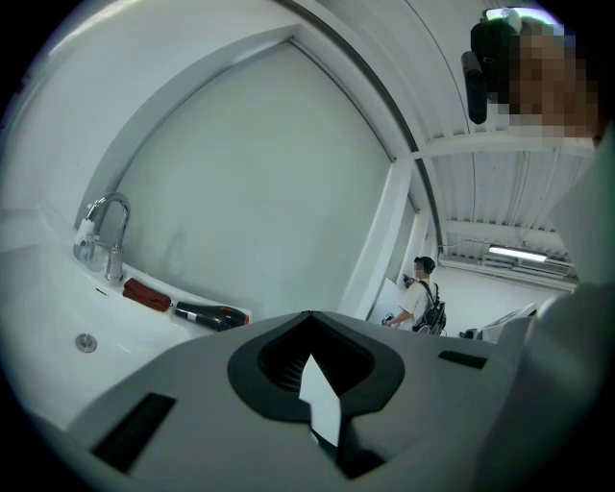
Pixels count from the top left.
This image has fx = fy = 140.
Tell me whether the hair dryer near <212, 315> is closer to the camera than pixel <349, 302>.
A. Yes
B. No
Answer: A.
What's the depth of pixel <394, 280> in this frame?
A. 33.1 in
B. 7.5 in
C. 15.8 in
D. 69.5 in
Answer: D.
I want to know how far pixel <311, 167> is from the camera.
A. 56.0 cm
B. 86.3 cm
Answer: B.
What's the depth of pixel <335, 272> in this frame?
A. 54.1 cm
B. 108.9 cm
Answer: B.
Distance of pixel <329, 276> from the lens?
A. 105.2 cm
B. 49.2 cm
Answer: A.
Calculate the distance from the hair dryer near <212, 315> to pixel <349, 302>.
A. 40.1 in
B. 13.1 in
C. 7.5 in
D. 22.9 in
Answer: A.
